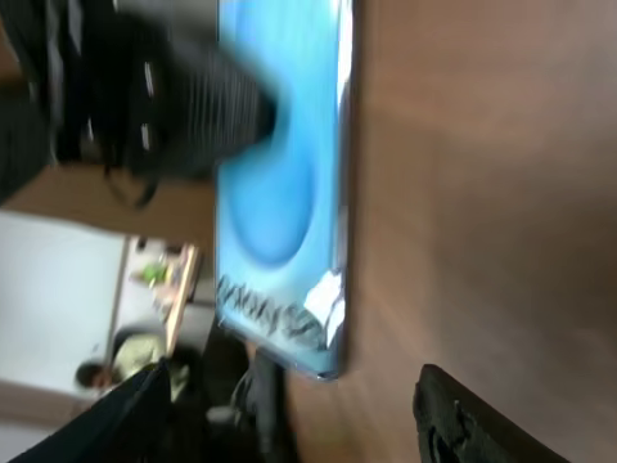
Question: Looking at this photo, is point (205, 215) or the phone at pixel (277, 193) farther from where the picture was taken?
Answer: point (205, 215)

Question: Which lies at the greater depth: point (21, 254) or point (329, 99)?
Answer: point (21, 254)

Question: Please report the distance between the lens and point (232, 225). Report lengths in cm. A rough figure will do. Just the number.
Answer: 15

Question: Tell me the distance from the viewpoint to point (417, 328). Report lengths in cm. A rough figure will do. Just the number.
Answer: 30

Question: Does the gap between the lens and point (138, 37) exceed 6 centimeters?
Answer: Yes

Question: Guess how far point (523, 239) is from the lens. Report lengths in cm. A rough figure will do. Just the number.
Answer: 23

